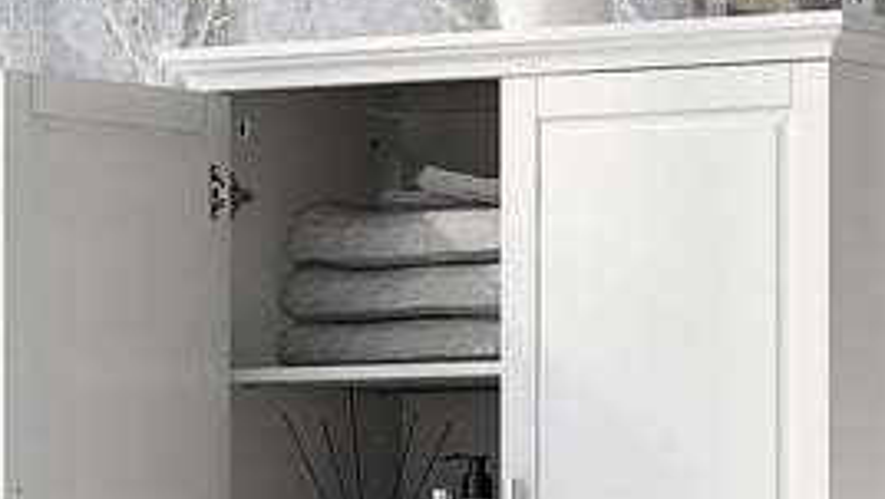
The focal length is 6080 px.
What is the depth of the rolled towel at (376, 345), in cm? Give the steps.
Edges: (278, 345), (499, 338)
Actual size ≈ 26.8 cm
Size in pixels = √((499 - 278)² + (345 - 338)²) = 221 px
Depth = focal length × actual size / size in pixels = 6080 × 26.8 / 221 = 737.3 cm
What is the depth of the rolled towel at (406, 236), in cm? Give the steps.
Edges: (290, 235), (499, 239)
Actual size ≈ 25.4 cm
Size in pixels = √((499 - 290)² + (239 - 235)²) = 209 px
Depth = focal length × actual size / size in pixels = 6080 × 25.4 / 209 = 738.9 cm
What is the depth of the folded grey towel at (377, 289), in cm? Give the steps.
Edges: (281, 294), (499, 290)
Actual size ≈ 26.5 cm
Size in pixels = √((499 - 281)² + (294 - 290)²) = 218 px
Depth = focal length × actual size / size in pixels = 6080 × 26.5 / 218 = 739.1 cm
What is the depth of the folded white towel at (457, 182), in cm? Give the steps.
Edges: (415, 179), (499, 195)
Actual size ≈ 10.3 cm
Size in pixels = √((499 - 415)² + (195 - 179)²) = 86 px
Depth = focal length × actual size / size in pixels = 6080 × 10.3 / 86 = 728.2 cm
